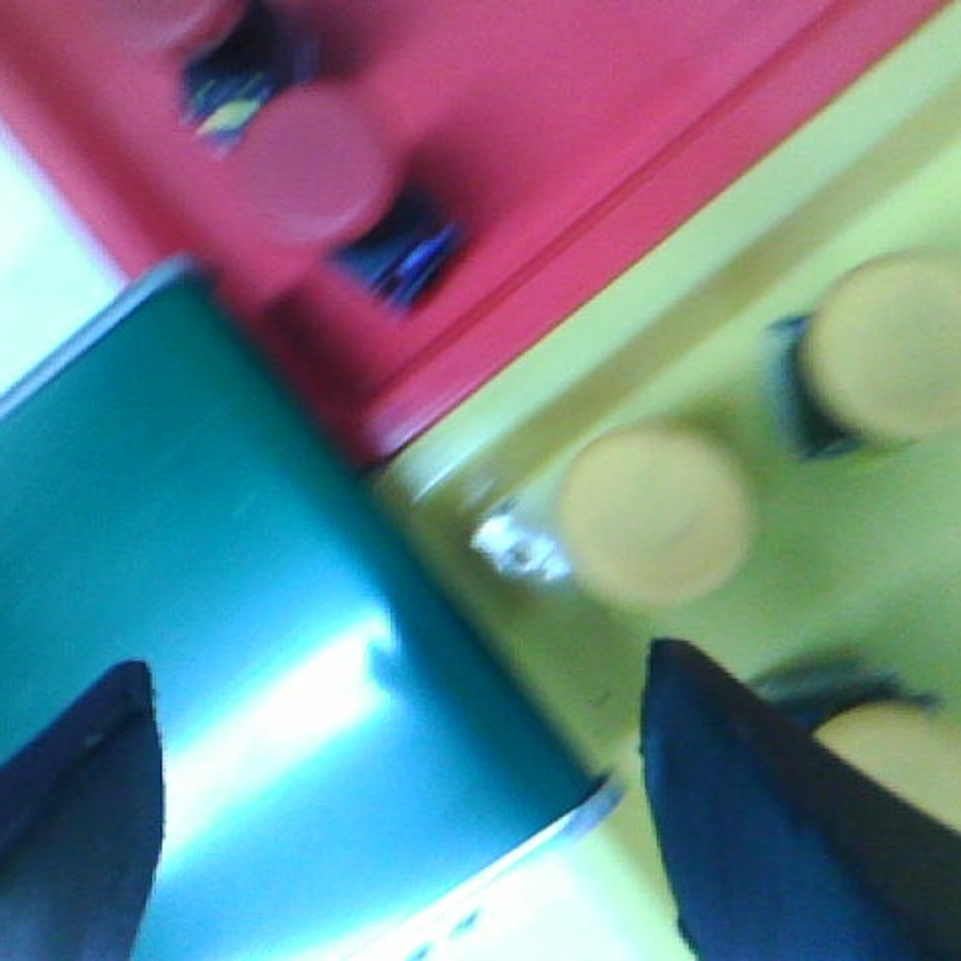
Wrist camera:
How far left/right, up/down and in/out from the fingertips is the red button at column 319, row 171?
2.0 cm to the left; 5.4 cm up; 12.7 cm forward
Fingertips: closer than 9 cm to the yellow plastic tray at column 891, row 559? Answer yes or no.
No
What's the offset between my fingertips and the red plastic tray at column 567, row 129, per axis of my own frame?
4.6 cm to the right; 5.9 cm up; 20.0 cm forward
